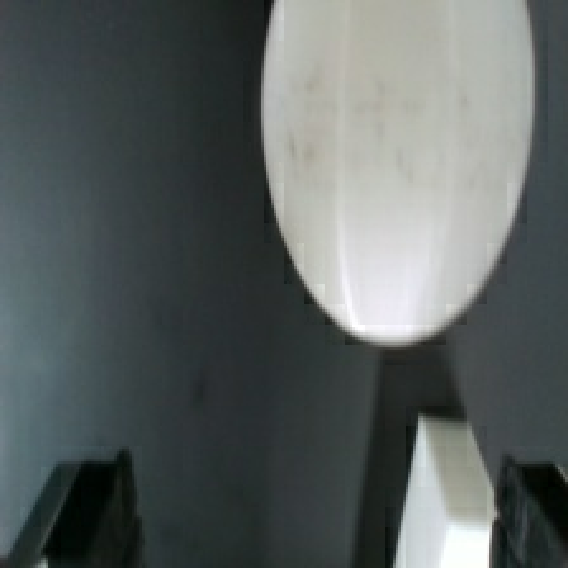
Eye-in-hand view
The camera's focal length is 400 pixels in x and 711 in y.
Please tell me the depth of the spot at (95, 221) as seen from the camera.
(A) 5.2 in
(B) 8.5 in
(A)
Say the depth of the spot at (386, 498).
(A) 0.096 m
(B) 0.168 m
(B)
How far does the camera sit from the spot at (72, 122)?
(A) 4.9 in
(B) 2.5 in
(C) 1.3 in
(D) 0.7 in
(A)
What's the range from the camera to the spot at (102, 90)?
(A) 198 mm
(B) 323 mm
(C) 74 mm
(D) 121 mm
(D)
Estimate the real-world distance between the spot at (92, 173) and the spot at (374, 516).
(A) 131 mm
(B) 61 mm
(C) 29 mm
(A)
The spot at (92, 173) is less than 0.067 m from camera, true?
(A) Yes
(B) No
(B)
